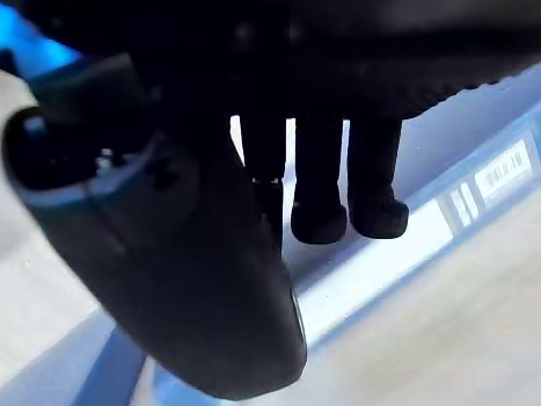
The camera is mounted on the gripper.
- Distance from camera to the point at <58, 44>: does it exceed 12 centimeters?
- nope
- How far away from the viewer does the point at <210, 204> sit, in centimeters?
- The depth is 5.5 centimeters.
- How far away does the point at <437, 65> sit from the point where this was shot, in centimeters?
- Depth: 5.4 centimeters.
